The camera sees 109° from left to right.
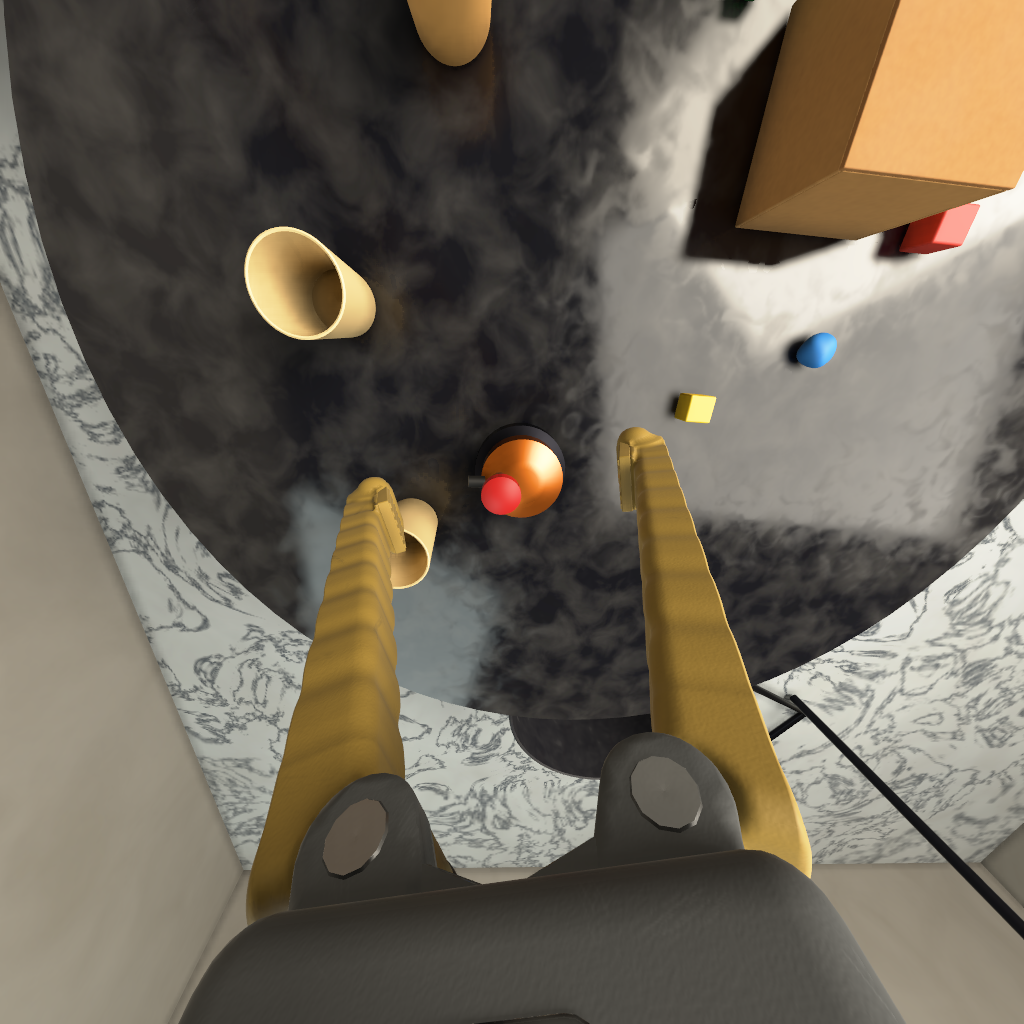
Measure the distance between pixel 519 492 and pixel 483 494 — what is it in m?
0.032

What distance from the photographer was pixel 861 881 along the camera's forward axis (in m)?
2.241

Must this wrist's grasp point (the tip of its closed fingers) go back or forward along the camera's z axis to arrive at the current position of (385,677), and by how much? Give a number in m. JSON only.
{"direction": "back", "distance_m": 0.134}

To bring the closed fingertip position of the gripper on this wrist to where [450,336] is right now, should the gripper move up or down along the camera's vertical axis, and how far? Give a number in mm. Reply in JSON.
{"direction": "up", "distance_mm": 156}

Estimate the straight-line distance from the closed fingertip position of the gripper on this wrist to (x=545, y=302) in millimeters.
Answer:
222

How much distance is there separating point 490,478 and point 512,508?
0.033m

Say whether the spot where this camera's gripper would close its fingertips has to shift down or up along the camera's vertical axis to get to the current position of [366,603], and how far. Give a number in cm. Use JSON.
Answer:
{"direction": "down", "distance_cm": 4.9}

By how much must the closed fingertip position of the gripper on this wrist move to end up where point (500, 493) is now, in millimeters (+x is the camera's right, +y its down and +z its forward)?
(-6, 3, 81)

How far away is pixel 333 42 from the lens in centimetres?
27.5

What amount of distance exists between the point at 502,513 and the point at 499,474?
1.39 inches

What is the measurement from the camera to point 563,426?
398 millimetres

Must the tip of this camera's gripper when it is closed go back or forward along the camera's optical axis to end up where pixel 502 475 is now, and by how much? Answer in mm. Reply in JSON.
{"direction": "forward", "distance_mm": 85}

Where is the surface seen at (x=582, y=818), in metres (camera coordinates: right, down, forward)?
(0.394, 1.713, 2.004)

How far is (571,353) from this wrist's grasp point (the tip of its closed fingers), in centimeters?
20.8

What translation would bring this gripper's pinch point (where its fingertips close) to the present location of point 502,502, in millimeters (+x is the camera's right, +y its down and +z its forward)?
(-4, 11, 84)

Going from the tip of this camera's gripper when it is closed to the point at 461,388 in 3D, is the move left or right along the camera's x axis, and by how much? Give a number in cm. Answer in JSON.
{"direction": "left", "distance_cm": 4.9}

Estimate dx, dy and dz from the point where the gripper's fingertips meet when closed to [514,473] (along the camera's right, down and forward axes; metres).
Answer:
(0.006, -0.018, 0.119)

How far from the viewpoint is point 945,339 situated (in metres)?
0.377

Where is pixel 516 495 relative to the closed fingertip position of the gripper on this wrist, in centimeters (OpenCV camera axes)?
(0.8, 0.5, 8.5)

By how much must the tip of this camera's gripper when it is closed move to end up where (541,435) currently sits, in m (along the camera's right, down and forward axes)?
(0.035, -0.062, 0.148)
